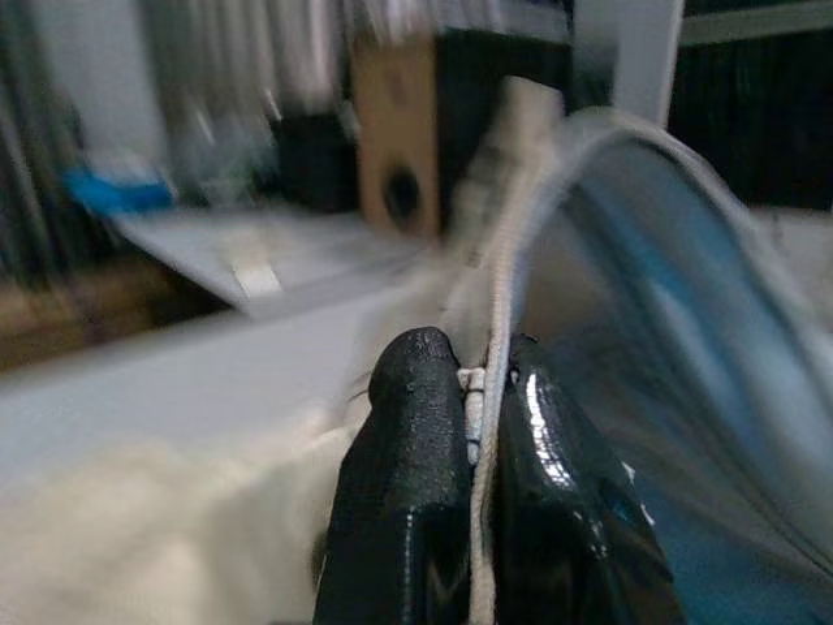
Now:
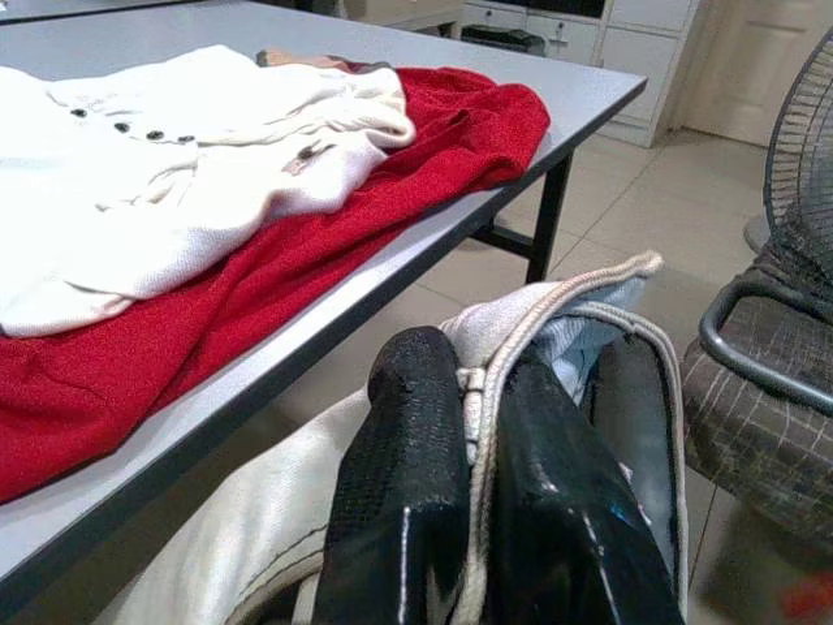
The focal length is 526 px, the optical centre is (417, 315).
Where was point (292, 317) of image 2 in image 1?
out of view
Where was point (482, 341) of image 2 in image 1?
moved
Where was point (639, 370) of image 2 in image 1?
moved
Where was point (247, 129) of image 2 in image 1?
out of view
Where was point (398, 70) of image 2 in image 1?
out of view
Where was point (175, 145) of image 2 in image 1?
out of view
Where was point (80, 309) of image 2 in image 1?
out of view
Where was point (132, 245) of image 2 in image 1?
out of view
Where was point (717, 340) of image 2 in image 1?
out of view
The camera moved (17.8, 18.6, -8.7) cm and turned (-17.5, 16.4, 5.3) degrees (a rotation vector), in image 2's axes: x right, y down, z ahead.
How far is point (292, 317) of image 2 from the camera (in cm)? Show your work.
Match in image 1: out of view, so can't triangulate
Estimated depth ≈ 23.4 cm
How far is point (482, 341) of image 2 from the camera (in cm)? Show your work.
Match in image 1: it moved, so can't triangulate
Estimated depth ≈ 8.4 cm
